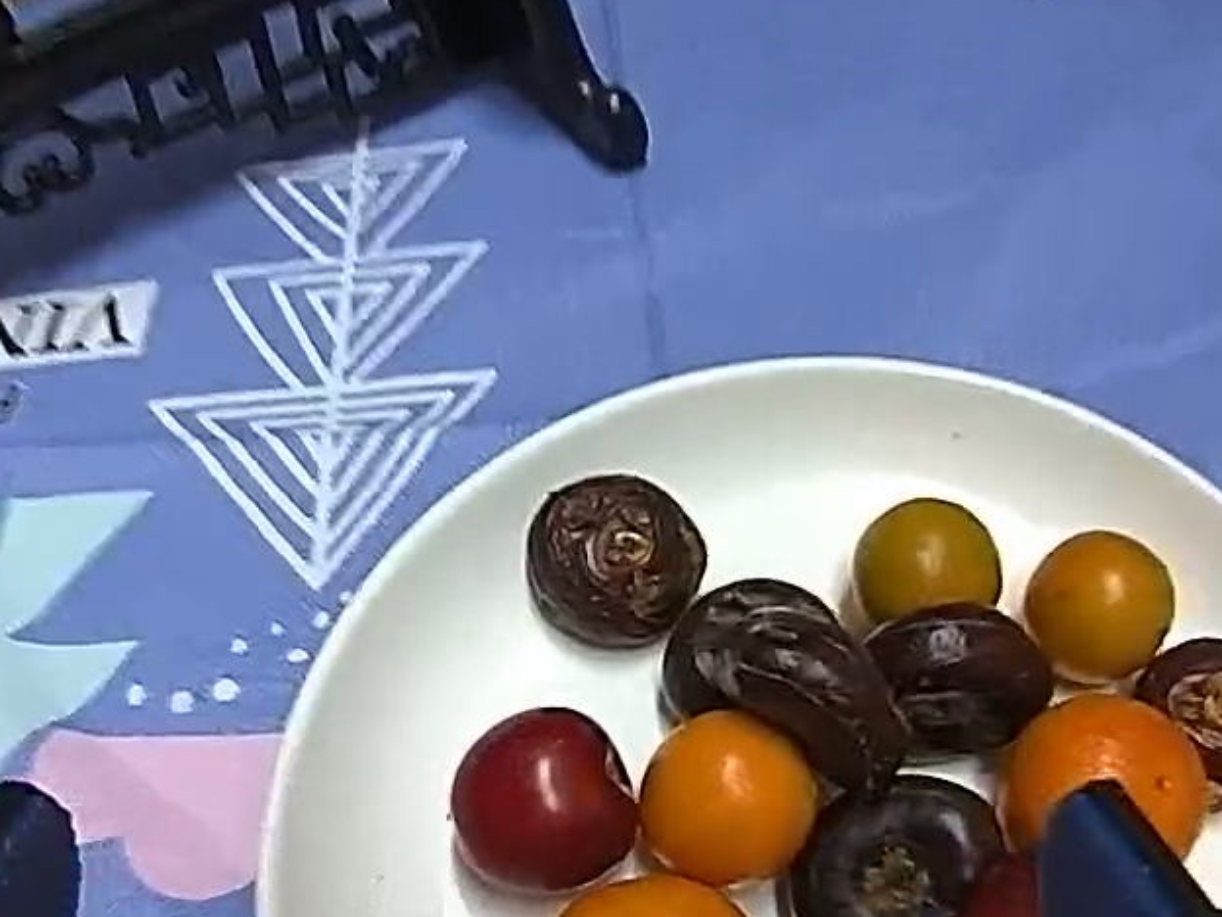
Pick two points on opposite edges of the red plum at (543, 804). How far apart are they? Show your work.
Actual size ≈ 3.7 cm
Opposite edges: (458, 847), (621, 766)
Apparent size = √((621 - 458)² + (847 - 766)²) = 182 px
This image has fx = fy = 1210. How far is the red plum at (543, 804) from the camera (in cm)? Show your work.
Depth = focal length · actual size / apparent size = 1210 · 3.7 / 182 = 24.6 cm
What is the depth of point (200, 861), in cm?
26.6
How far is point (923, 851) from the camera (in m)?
0.220
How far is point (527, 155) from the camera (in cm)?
43.1
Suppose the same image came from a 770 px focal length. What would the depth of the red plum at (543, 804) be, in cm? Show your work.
Depth = focal length · actual size / apparent size = 770 · 3.7 / 182 = 15.7 cm
